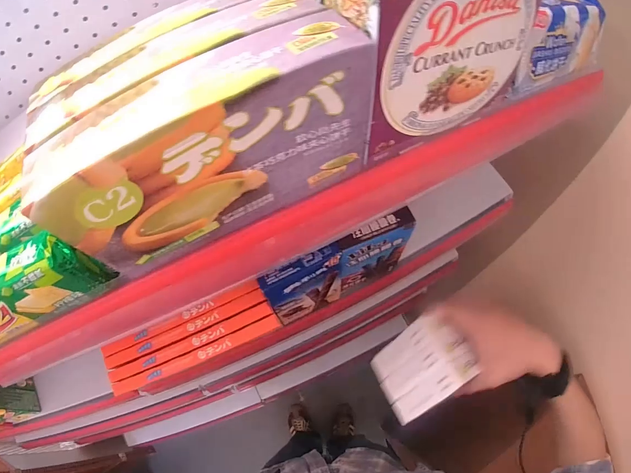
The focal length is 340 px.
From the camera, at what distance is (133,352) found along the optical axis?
1.133 feet

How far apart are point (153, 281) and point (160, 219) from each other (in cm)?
5.6

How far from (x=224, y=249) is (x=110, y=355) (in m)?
0.288

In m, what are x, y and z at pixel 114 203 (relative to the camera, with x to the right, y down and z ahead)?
(-0.075, -0.013, 0.112)

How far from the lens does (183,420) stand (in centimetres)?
119.3

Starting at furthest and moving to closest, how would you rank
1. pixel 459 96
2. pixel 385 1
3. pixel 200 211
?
pixel 459 96
pixel 200 211
pixel 385 1

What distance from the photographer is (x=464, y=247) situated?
74.7 centimetres

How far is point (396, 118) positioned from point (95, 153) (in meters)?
0.139

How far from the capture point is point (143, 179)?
11.3 centimetres

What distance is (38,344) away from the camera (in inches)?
6.37

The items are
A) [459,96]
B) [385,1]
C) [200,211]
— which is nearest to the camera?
[385,1]

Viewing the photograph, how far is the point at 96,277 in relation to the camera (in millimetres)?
151

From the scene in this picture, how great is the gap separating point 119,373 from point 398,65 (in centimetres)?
40.4

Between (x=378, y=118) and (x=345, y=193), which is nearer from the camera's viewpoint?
(x=378, y=118)

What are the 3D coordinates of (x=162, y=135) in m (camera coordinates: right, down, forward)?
(-0.048, -0.033, 0.098)

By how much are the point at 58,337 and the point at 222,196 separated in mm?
151

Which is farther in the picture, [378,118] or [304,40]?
[378,118]

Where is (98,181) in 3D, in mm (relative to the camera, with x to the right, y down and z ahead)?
(-73, -19, 98)

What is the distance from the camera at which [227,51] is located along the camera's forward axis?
0.108 metres

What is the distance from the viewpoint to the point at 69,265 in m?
0.131

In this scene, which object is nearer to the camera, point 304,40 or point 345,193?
point 304,40

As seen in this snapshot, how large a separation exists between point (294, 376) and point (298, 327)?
2.917ft

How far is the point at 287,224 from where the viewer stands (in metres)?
0.193
